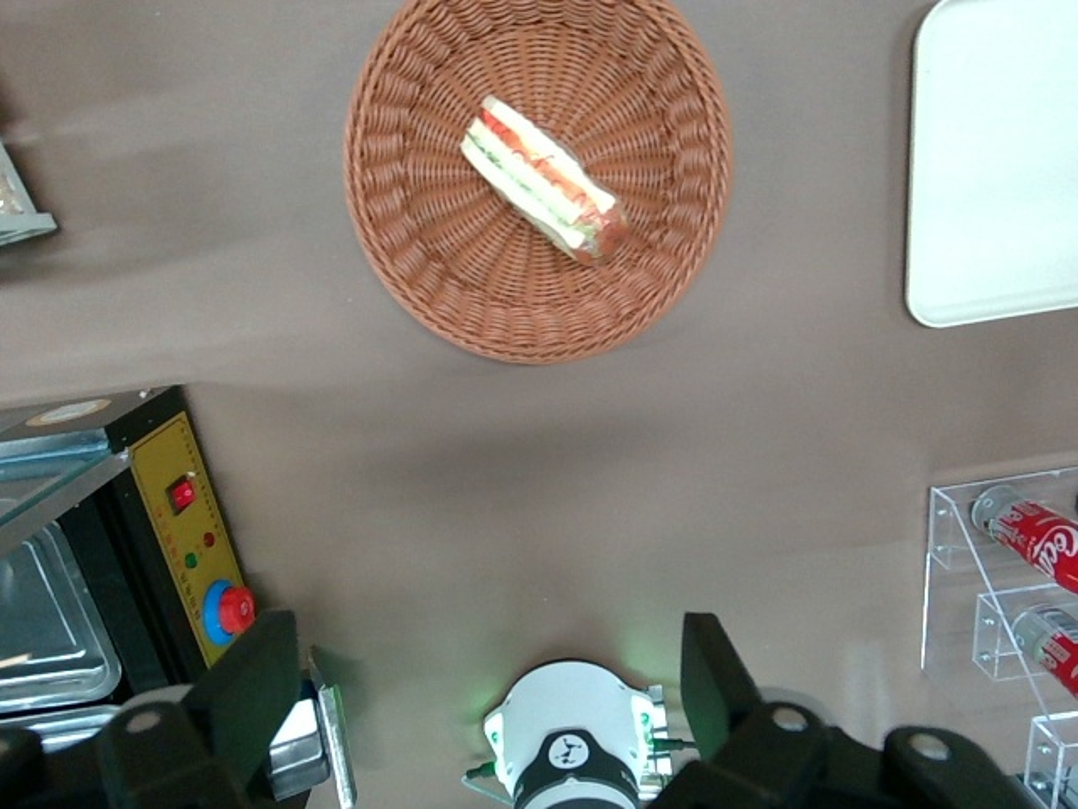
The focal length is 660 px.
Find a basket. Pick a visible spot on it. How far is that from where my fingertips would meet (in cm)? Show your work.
Where the fingertips would meet: at (495, 622), depth ≈ 16.3 cm
Basket: at (437, 289), depth ≈ 54.8 cm
Ahead = object depth − fingertip depth = 54.8 − 16.3 = 38.5 cm
Right of the fingertips ≈ -7.7 cm
Down from the fingertips ≈ -15.6 cm
Straight-line distance = √(ahead² + right² + down²) = √(38.5² + (-7.7)² + (-15.6)²) = 42.2 cm
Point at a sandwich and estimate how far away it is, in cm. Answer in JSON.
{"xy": [544, 174], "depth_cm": 45.5}
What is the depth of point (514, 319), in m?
0.561
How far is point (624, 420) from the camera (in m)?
0.620
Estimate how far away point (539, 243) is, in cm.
55.4
